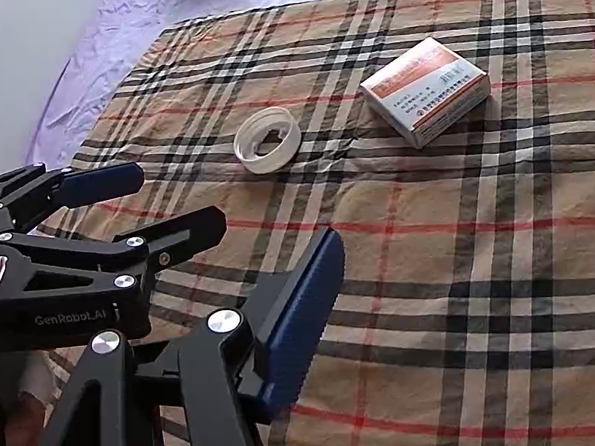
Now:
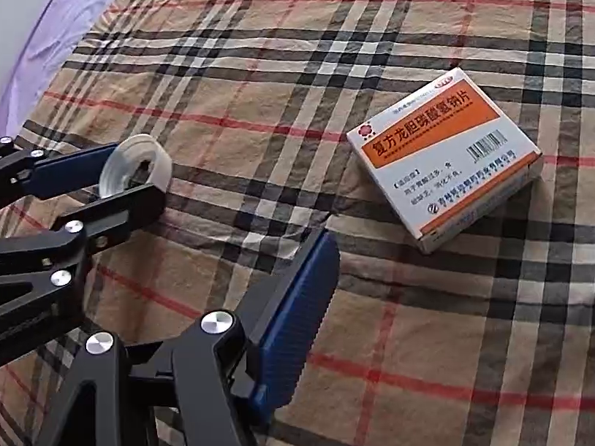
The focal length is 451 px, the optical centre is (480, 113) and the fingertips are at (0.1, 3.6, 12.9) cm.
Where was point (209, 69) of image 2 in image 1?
[250, 74]
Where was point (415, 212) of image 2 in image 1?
[409, 117]
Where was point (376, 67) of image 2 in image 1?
[375, 52]
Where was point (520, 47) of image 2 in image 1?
[473, 25]
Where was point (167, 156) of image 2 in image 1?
[227, 129]
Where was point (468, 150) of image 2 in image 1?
[441, 79]
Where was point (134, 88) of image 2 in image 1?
[188, 97]
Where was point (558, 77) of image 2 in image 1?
[500, 38]
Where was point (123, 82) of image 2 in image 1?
[177, 95]
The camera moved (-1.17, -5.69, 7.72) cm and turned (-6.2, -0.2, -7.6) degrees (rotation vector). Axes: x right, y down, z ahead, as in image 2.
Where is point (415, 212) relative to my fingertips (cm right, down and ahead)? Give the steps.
In image 1: (409, 117)
Lens distortion: small
With the camera's turn undone = (409, 117) rotated by (6.2, 0.2, 7.6) degrees = (414, 59)
Disparity in y = 59 − 212 = -153 px
Pixels from centre = 59 − 113 = -54 px
Depth = (focal length × move down − pixels from centre × move ahead) ÷ disparity = (451 × (-5.69) − (-54) × 7.72) ÷ (-153) = (-2566.19 − (-416.88)) ÷ (-153) = -2149.31 ÷ (-153) = 14.0 cm
Right of the camera = (x − centre x) × depth ÷ focal length = (415 − 480) × 14.0 ÷ 451 = -2.0 cm
Down from the camera = (y − centre y) × depth ÷ focal length = (212 − 113) × 14.0 ÷ 451 = 3.1 cm
Offset = (right, down, depth) − fingertips = (-2.0, 3.1, 14.0) − (0.1, 3.6, 12.9) = (-2.1, -0.5, 1.1) cm
Would closing now pinch that exact spot? maybe
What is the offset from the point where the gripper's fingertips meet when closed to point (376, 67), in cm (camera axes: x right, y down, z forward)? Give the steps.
In image 1: (375, 52)
Lens distortion: small
With the camera's turn undone = (375, 52) rotated by (6.2, 0.2, 7.6) degrees = (387, -12)
Disparity in y = -12 − 67 = -79 px
Pixels from centre = -12 − 113 = -125 px
Depth = (focal length × move down − pixels from centre × move ahead) ÷ disparity = (451 × (-5.69) − (-125) × 7.72) ÷ (-79) = (-2566.19 − (-965)) ÷ (-79) = -1601.19 ÷ (-79) = 20.3 cm
Right of the camera = (x − centre x) × depth ÷ focal length = (376 − 480) × 20.3 ÷ 451 = -4.7 cm
Down from the camera = (y − centre y) × depth ÷ focal length = (67 − 113) × 20.3 ÷ 451 = -2.1 cm
Offset = (right, down, depth) − fingertips = (-4.7, -2.1, 20.3) − (0.1, 3.6, 12.9) = (-4.8, -5.7, 7.4) cm
Would closing now pinch that exact spot? no
